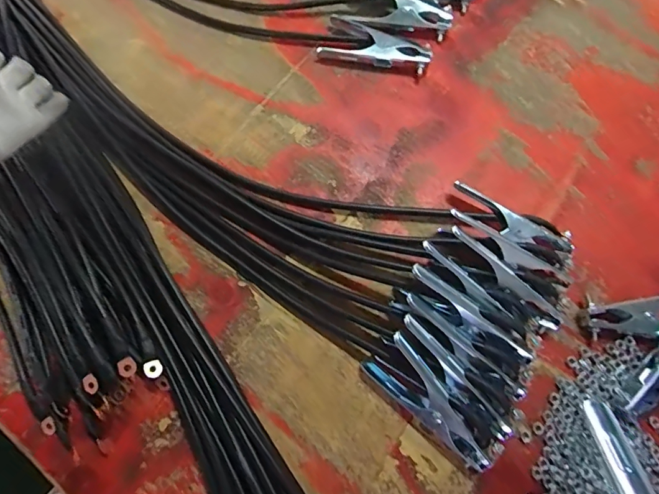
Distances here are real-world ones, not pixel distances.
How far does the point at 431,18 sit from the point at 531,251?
1.057 ft

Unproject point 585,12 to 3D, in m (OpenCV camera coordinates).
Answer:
(0.341, -0.314, 0.592)

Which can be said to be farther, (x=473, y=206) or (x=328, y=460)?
(x=473, y=206)

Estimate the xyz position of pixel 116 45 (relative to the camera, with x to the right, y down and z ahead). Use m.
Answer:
(-0.276, -0.261, 0.568)

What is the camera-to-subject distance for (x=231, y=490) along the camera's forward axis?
40.3 centimetres

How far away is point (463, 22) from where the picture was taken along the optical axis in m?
0.581

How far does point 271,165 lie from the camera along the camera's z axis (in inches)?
20.29

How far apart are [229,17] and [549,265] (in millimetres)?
495

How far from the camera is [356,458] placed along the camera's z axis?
426 mm

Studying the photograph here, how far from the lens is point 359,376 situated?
0.444m

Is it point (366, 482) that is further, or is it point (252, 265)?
point (252, 265)

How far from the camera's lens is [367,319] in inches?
18.12

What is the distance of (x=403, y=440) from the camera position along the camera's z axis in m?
0.430

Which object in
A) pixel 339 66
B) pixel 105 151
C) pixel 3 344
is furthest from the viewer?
pixel 339 66

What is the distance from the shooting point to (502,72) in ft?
1.824

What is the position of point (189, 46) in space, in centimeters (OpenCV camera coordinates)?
(-18.1, -26.0, 56.9)

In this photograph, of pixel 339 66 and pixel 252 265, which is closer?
pixel 252 265

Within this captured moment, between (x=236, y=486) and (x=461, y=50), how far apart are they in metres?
0.552

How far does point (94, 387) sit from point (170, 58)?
1.314 feet

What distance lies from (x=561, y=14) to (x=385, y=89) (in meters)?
0.268

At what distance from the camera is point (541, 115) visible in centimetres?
53.8

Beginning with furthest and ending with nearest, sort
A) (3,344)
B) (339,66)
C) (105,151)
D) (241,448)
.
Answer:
(339,66) → (105,151) → (3,344) → (241,448)

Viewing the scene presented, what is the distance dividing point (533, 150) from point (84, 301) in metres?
0.513
